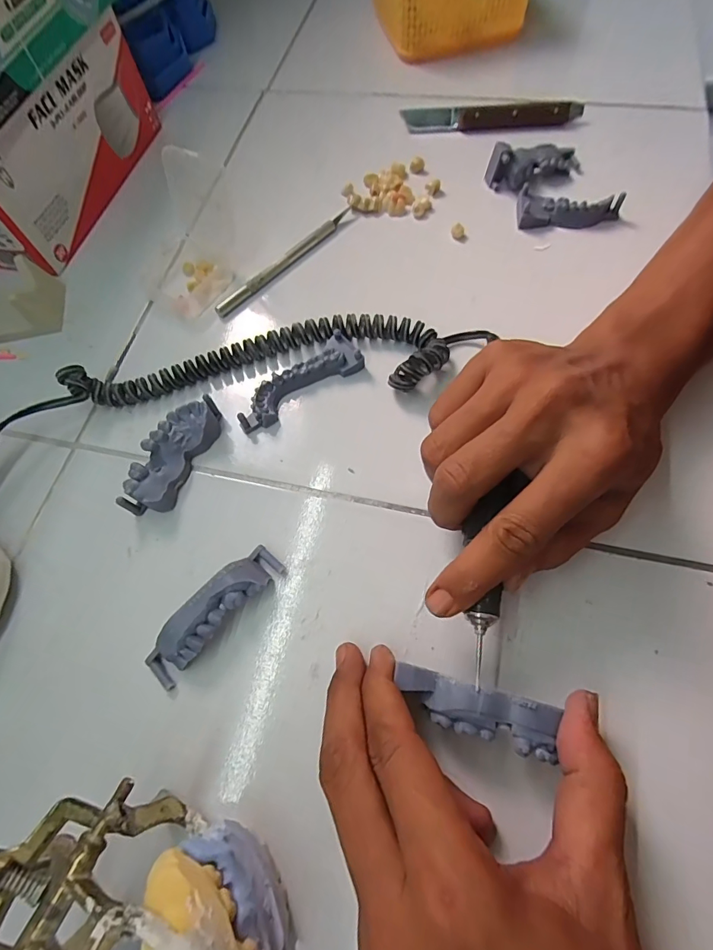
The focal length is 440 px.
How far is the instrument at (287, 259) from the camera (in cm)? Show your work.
Edge pixels: (216, 313), (351, 209)
Actual size ≈ 12.8 cm
Apparent size = √((351 − 216)² + (313 − 209)²) = 170 px
Depth = focal length × actual size ÷ apparent size = 440 × 12.8 ÷ 170 = 33.1 cm
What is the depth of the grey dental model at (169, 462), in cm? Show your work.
Edge pixels: (207, 395), (132, 514)
Actual size ≈ 8.5 cm
Apparent size = √((207 − 132)² + (514 − 395)²) = 141 px
Depth = focal length × actual size ÷ apparent size = 440 × 8.5 ÷ 141 = 26.5 cm
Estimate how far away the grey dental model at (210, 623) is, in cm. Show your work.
Edge pixels: (270, 553), (152, 672)
Actual size ≈ 8.7 cm
Apparent size = √((270 − 152)² + (672 − 553)²) = 168 px
Depth = focal length × actual size ÷ apparent size = 440 × 8.7 ÷ 168 = 22.8 cm
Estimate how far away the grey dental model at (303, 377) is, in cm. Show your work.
Edge pixels: (240, 426), (357, 346)
Actual size ≈ 9.1 cm
Apparent size = √((357 − 240)² + (426 − 346)²) = 142 px
Depth = focal length × actual size ÷ apparent size = 440 × 9.1 ÷ 142 = 28.2 cm
